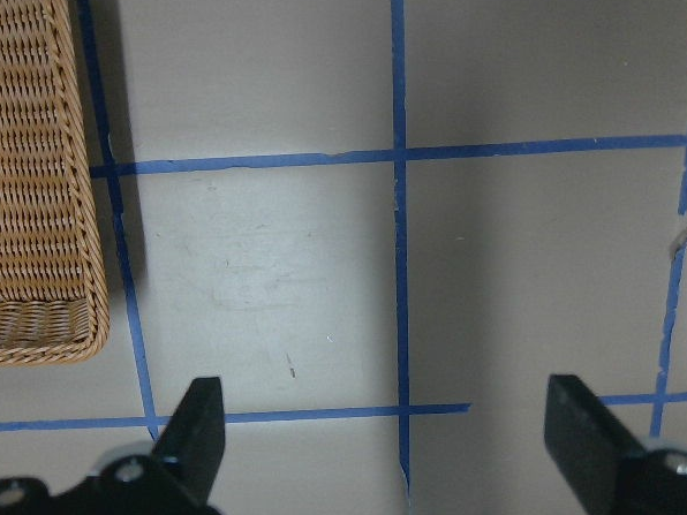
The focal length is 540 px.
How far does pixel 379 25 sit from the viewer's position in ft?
1.345

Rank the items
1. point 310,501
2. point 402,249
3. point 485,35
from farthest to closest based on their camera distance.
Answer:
point 310,501 > point 402,249 > point 485,35

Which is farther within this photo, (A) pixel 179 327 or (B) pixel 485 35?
(A) pixel 179 327

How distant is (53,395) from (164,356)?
113 millimetres

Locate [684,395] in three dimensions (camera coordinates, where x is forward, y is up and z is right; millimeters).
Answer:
(498, -128, 316)

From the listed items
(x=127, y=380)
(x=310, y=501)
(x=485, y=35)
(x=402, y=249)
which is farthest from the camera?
(x=310, y=501)

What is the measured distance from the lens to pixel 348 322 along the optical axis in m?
0.477

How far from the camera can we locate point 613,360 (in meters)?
0.487

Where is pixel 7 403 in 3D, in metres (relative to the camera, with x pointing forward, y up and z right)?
(0.498, -0.136, -0.311)

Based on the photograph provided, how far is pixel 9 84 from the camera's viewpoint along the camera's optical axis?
408mm

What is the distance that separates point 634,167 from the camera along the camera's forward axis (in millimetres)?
440

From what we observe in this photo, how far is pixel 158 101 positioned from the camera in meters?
0.425

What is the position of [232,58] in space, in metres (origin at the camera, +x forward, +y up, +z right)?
(0.416, 0.154, -0.086)

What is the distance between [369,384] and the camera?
0.493 metres

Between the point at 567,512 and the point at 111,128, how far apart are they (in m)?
0.551

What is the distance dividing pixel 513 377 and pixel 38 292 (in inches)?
16.59

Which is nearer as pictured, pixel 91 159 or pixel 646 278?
pixel 91 159

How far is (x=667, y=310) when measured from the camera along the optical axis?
0.474 meters

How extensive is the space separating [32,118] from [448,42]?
325mm

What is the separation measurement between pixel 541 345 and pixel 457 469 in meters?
0.147

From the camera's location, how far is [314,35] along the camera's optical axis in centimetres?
41.2

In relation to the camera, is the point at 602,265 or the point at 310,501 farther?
the point at 310,501

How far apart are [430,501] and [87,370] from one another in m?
0.349
